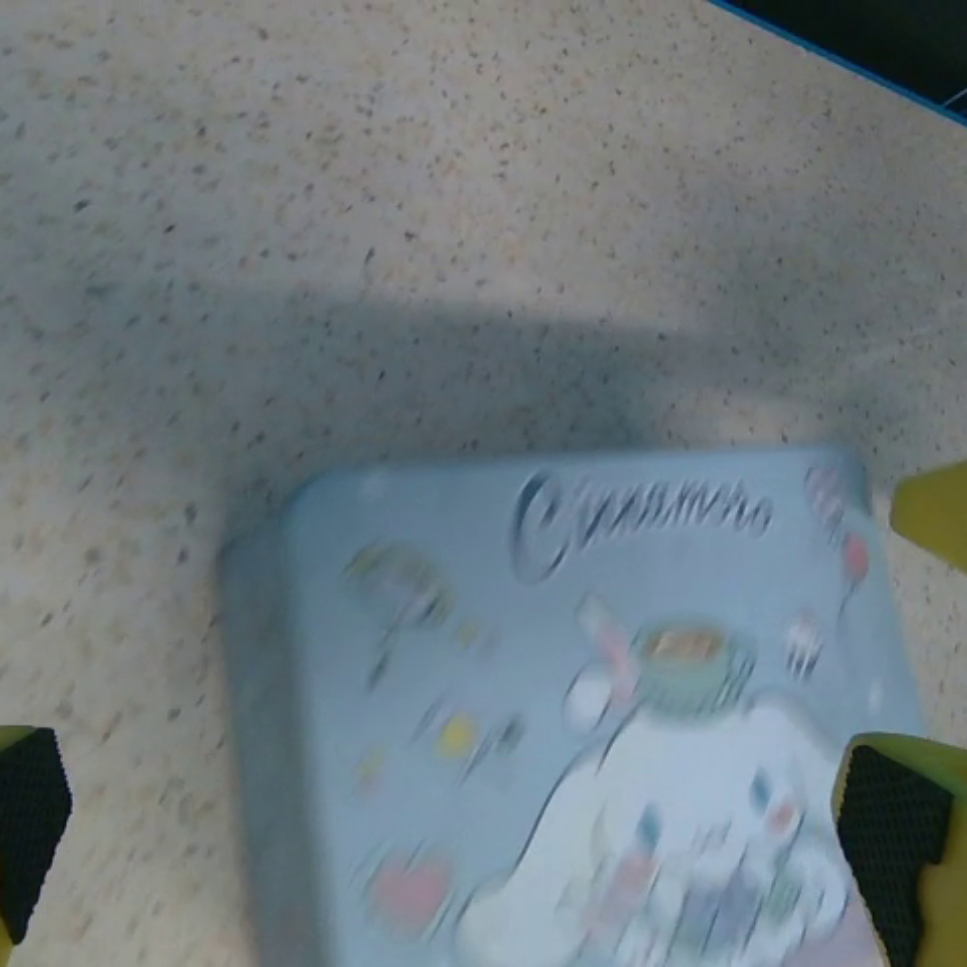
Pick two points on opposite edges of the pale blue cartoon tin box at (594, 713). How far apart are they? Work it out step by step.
Real size ≈ 18.4 cm
Opposite edges: (234, 724), (917, 705)
Apparent size = √((917 - 234)² + (724 - 705)²) = 683 px
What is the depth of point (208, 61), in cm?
24.5
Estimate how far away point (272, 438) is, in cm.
22.7
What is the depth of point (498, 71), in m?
0.301
